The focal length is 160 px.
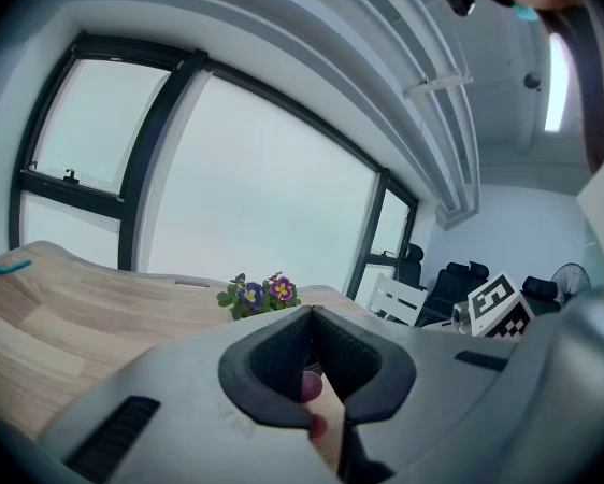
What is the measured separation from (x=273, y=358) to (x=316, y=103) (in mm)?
1155

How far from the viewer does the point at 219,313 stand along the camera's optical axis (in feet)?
1.371

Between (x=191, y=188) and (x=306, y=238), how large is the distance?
0.785 m

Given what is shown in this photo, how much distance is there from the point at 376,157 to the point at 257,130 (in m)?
1.012

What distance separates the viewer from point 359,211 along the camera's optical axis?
138.1 cm

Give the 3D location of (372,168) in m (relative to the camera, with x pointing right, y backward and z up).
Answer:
(0.650, -1.325, 0.675)

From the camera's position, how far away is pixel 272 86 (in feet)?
2.320

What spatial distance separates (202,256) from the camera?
832 millimetres

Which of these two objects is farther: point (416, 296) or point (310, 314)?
point (416, 296)

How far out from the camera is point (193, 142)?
0.663 meters

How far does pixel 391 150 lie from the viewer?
3.337 feet

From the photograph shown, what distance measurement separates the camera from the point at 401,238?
189.2cm

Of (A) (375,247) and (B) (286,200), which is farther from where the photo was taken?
(A) (375,247)

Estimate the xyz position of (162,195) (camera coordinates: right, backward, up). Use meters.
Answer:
(-0.708, -0.657, 0.223)

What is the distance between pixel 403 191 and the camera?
5.264 feet

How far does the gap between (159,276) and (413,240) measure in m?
2.371

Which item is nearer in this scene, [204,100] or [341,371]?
[341,371]

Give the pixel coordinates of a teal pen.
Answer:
[2,269]
